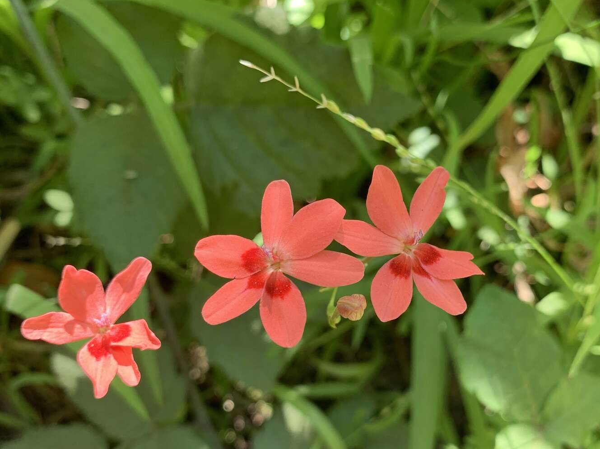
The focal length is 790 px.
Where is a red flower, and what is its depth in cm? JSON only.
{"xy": [276, 263], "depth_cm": 13.8}
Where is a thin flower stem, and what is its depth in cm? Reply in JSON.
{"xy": [424, 162], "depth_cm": 14.5}
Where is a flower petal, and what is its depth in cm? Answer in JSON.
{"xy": [326, 269], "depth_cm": 13.4}
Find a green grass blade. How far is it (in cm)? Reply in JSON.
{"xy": [185, 9], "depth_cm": 20.5}
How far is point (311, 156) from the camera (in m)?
0.215
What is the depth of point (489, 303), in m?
0.220
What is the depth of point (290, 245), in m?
0.134
